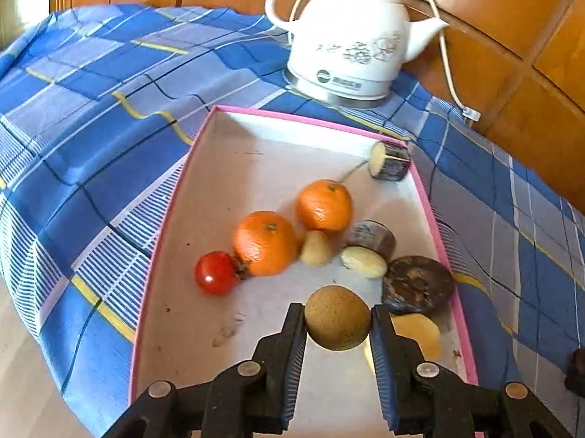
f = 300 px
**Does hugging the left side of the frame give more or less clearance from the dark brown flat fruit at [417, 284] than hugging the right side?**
more

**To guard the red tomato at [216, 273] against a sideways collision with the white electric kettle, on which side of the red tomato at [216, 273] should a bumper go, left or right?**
right

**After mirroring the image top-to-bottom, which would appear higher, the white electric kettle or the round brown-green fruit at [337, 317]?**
the round brown-green fruit

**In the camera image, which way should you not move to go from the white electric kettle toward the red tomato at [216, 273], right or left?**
right

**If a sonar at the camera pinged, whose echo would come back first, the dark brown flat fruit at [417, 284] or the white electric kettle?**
the dark brown flat fruit

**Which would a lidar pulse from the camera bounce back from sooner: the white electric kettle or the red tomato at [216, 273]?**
the red tomato

